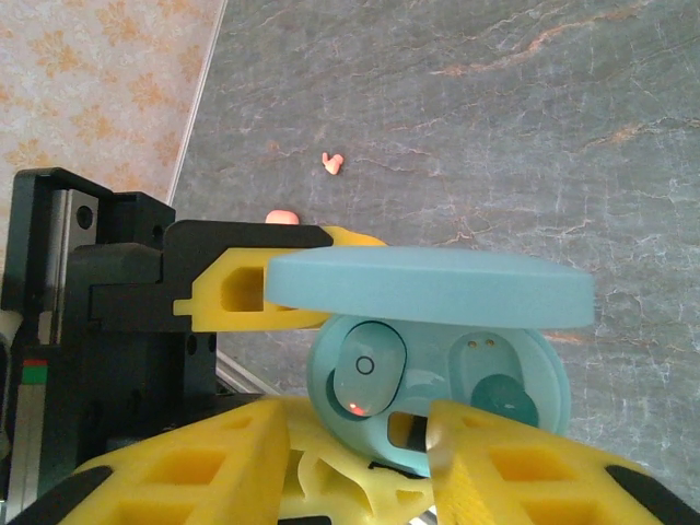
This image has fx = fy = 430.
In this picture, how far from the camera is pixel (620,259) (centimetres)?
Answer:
Looks like 33.2 cm.
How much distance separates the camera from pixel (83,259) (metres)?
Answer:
0.095 m.
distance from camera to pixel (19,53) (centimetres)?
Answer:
Depth: 51.7 cm.
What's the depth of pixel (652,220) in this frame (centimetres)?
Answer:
32.3 cm.
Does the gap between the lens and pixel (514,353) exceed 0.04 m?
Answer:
Yes
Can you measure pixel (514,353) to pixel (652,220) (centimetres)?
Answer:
Estimated: 30.5 cm.
